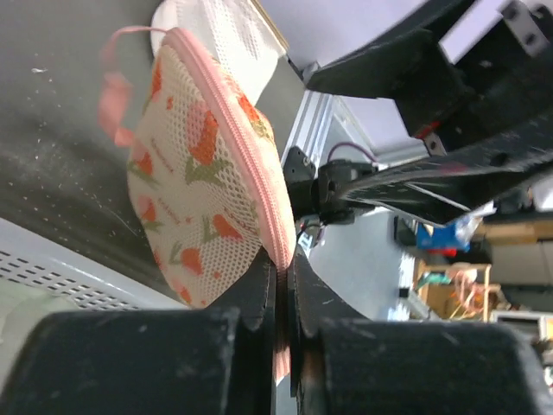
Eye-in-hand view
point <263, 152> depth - 116 millimetres
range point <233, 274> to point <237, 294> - 59 millimetres
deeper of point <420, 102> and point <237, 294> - Point <420, 102>
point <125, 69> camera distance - 371 millimetres
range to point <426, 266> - 3073 millimetres
